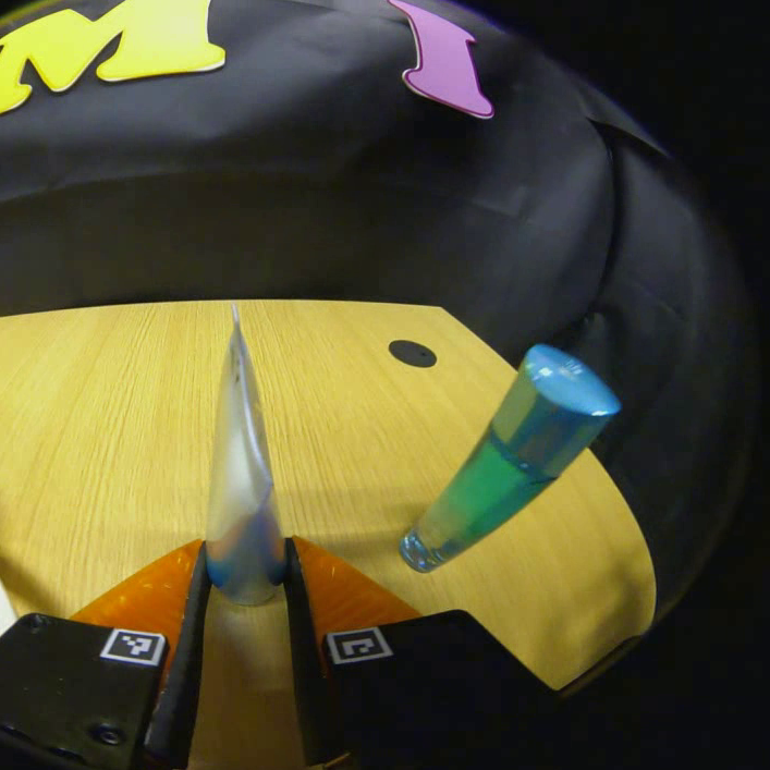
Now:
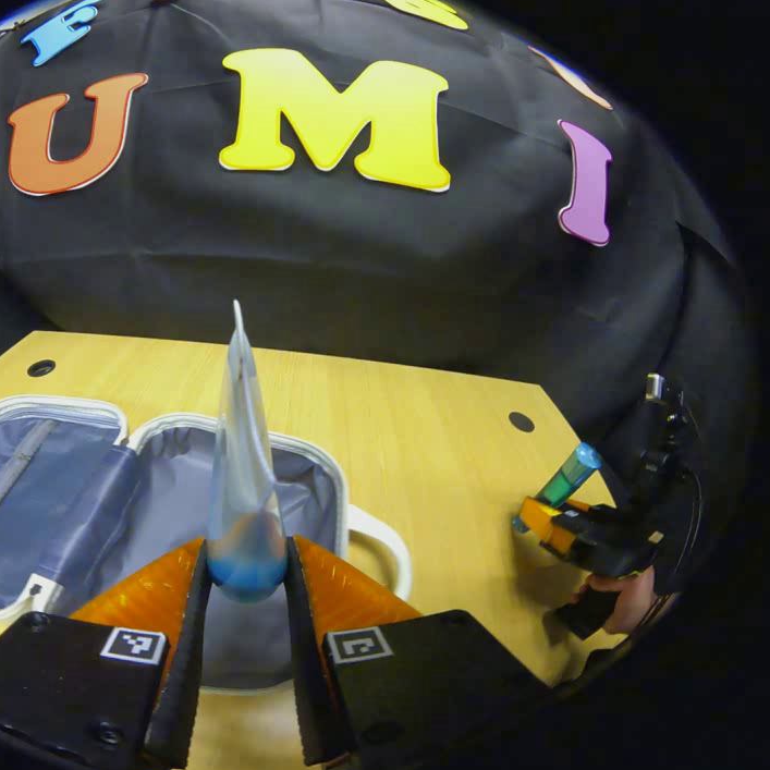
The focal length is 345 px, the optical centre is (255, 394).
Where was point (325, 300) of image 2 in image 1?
[69, 232]
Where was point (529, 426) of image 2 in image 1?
[428, 358]
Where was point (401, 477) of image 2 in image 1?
[121, 478]
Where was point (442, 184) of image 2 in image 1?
[214, 61]
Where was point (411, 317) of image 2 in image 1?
[194, 230]
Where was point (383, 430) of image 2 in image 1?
[124, 396]
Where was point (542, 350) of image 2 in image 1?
[430, 259]
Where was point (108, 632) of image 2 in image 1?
on the gripper
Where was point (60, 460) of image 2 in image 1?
out of view
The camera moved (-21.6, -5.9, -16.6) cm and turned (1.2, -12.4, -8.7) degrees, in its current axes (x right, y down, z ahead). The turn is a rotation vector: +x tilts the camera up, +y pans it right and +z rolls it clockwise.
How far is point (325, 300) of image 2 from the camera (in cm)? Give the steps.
Match in image 1: (69, 232)
Lens distortion: too large to triangulate
Depth by eye ≈ 51.8 cm
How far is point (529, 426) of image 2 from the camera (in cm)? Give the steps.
Match in image 1: (428, 358)
Lens distortion: too large to triangulate
Depth by eye ≈ 44.3 cm
